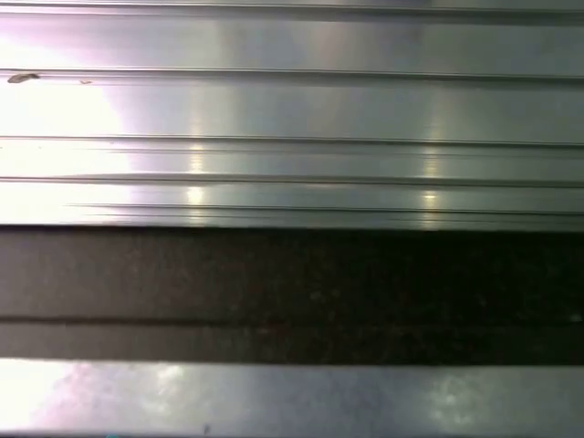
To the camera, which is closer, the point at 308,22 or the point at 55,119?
the point at 308,22

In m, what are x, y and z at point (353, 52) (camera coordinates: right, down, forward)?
(0.035, -0.097, 0.204)

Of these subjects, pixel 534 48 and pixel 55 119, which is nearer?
pixel 534 48

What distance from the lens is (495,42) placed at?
0.658 ft

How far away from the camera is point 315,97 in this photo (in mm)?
215

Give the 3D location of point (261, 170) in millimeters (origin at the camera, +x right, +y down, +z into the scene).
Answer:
(-20, -35, 235)

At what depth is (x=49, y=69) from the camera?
0.681 feet

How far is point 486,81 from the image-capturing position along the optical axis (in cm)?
20.7

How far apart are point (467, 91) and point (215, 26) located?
0.494 feet

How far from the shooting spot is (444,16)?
20.0cm

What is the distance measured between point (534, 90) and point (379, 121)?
0.091 m

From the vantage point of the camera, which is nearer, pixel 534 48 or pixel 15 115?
pixel 534 48

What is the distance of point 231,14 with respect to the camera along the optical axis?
0.202m

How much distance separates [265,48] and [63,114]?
13.2 centimetres

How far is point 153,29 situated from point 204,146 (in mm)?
70

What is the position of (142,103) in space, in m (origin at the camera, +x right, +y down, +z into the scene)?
(-0.090, -0.073, 0.217)

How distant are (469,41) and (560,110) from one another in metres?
0.073

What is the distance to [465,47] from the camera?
0.202m

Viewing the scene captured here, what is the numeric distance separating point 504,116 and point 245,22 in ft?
0.535

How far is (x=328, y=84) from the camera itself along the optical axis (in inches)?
8.28

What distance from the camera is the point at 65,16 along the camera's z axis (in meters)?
0.202
